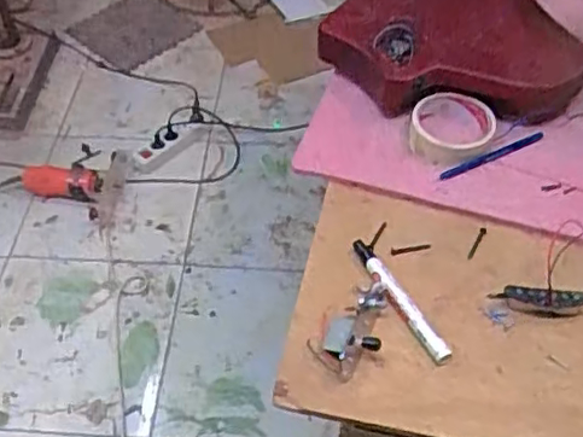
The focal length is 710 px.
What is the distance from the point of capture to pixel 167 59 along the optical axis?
6.422 ft

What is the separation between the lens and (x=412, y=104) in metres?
0.80

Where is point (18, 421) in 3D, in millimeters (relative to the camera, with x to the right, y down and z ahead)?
(-513, 382, 1328)

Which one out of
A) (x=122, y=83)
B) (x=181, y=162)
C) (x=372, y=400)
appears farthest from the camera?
(x=122, y=83)

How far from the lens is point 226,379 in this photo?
137.5 centimetres

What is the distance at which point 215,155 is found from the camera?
1724 millimetres

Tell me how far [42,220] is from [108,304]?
289mm

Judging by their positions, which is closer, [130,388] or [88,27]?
[130,388]

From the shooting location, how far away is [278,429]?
1.30 m

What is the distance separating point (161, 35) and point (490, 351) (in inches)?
73.38

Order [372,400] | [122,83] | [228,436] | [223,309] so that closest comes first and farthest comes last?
[372,400] < [228,436] < [223,309] < [122,83]

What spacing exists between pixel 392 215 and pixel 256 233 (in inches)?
35.03

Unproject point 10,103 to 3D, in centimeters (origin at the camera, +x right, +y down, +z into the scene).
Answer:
(-71.7, -29.4, 180.0)

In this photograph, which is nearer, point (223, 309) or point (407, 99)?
point (407, 99)

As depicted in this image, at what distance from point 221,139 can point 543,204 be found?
3.661 ft

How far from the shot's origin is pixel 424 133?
779 millimetres

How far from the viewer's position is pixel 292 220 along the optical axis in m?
1.61

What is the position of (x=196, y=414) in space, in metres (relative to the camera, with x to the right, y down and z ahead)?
(-0.178, 0.367, 1.330)

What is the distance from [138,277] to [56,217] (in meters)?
0.26

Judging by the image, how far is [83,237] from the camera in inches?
63.04

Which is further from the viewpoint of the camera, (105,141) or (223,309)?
(105,141)

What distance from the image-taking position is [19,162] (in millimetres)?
1725

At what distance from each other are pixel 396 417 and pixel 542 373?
13.0 centimetres
